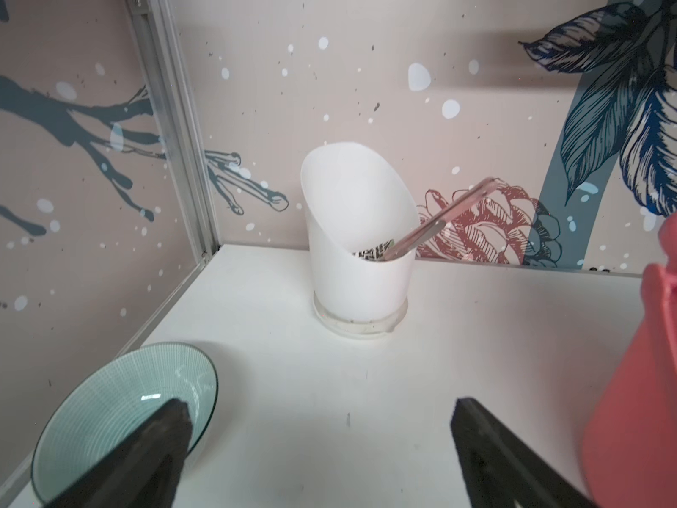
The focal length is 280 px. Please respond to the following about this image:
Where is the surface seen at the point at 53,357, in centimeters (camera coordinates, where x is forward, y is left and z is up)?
(28.2, 29.9, -10.1)

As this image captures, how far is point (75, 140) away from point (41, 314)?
0.173m

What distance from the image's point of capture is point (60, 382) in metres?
0.291

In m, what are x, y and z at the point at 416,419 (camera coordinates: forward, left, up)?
(0.258, -0.067, -0.136)

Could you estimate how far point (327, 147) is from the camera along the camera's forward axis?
30.4 cm

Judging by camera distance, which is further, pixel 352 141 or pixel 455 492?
pixel 352 141

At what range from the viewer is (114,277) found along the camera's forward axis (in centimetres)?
34.8

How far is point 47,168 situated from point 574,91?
619 mm

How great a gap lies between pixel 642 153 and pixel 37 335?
757 millimetres

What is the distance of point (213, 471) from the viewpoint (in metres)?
0.219

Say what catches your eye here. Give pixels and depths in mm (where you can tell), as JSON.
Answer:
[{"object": "pink bucket", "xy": [668, 373]}, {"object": "green bowl", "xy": [110, 396], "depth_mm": 221}, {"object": "white cup", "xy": [359, 263], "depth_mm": 263}]

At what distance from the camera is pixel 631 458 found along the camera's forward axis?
182 mm

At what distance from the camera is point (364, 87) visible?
400 millimetres

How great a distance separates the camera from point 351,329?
31.8 cm

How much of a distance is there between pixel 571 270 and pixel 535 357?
0.256 metres

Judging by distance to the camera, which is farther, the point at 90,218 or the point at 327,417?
the point at 90,218

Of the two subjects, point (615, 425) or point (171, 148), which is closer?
point (615, 425)

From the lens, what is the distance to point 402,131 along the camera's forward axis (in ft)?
1.390
